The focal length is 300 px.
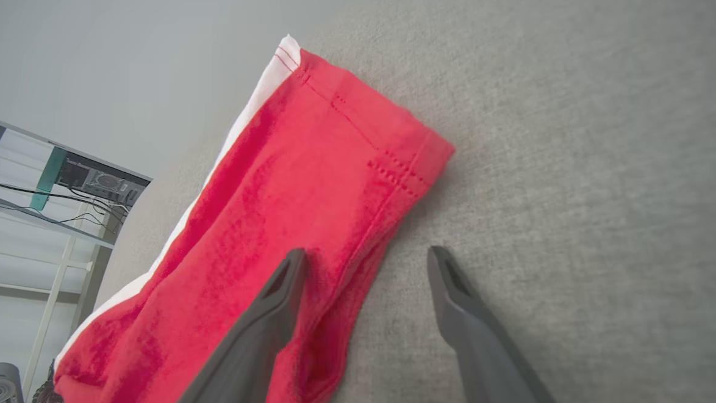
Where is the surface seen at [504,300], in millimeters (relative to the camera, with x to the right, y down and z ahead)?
(40, 27, 78)

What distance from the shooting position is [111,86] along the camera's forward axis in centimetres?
62.5

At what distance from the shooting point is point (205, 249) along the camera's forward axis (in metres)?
0.158

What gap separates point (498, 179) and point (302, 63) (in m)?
0.136

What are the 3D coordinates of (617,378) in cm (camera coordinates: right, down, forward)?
(5.5, 3.7, 5.8)

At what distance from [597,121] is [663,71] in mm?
18

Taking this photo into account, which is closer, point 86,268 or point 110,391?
point 110,391

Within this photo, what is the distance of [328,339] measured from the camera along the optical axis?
4.20 inches

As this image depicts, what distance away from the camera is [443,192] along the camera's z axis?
4.14 inches

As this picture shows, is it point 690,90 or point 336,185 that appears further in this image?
point 336,185

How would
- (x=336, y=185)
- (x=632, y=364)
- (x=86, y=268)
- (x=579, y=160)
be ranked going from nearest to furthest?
1. (x=632, y=364)
2. (x=579, y=160)
3. (x=336, y=185)
4. (x=86, y=268)

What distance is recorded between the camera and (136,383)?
5.96 inches

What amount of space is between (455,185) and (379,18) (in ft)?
0.429

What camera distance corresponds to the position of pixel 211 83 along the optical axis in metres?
0.631

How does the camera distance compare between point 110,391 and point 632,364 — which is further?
point 110,391

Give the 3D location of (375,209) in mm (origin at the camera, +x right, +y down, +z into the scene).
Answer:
(6, 3, 107)

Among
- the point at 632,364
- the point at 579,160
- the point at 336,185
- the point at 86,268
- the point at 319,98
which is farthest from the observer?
the point at 86,268

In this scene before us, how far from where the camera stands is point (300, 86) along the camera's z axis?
17.8cm

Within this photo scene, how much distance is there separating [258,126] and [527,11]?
14.1 cm

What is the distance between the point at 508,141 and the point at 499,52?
4.0 cm

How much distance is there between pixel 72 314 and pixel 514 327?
7.307 feet

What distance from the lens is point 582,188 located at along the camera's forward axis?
76 millimetres

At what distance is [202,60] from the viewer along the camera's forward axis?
1.927 feet
